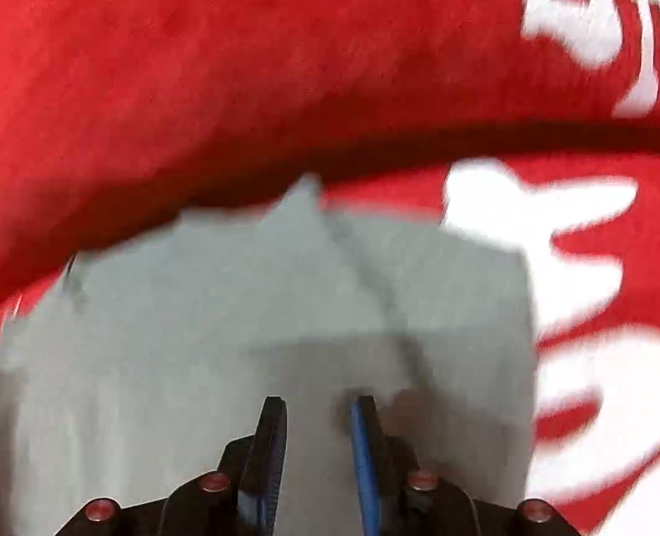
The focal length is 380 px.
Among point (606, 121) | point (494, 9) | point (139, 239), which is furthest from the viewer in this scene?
point (139, 239)

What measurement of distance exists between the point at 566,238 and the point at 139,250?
0.855 feet

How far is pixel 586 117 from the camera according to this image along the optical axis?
139mm

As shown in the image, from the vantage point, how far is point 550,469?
0.126 meters

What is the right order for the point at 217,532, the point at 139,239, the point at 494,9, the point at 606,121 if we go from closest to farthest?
the point at 217,532 → the point at 494,9 → the point at 606,121 → the point at 139,239

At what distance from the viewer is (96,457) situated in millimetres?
186

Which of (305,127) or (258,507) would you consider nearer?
(258,507)

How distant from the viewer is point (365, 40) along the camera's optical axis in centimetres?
11.6

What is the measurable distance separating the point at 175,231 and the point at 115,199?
53 millimetres

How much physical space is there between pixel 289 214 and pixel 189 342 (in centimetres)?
9.0

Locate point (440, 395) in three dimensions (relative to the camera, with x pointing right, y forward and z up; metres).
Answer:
(0.046, 0.146, -0.051)

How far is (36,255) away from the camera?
227 millimetres

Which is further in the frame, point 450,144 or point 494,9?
point 450,144

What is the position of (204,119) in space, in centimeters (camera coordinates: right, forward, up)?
(-5.0, 14.2, 6.1)

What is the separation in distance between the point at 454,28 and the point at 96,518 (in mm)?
172

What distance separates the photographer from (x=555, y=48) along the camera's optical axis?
0.108m

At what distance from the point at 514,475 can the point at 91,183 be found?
9.47 inches

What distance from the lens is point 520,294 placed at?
0.157 metres

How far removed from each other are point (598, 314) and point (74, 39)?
9.91 inches

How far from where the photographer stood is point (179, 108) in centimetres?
13.6

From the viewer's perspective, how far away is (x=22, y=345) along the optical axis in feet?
0.848

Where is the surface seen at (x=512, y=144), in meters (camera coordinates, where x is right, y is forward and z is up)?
(0.091, 0.170, 0.064)
